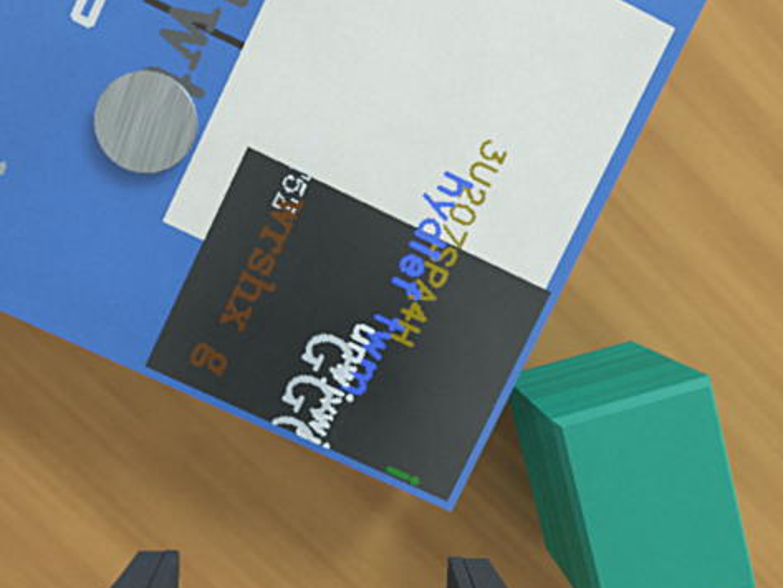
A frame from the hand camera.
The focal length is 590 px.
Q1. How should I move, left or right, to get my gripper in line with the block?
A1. right

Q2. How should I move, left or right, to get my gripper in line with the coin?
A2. left

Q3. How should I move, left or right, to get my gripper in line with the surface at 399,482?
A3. right

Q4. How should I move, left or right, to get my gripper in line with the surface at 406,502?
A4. right

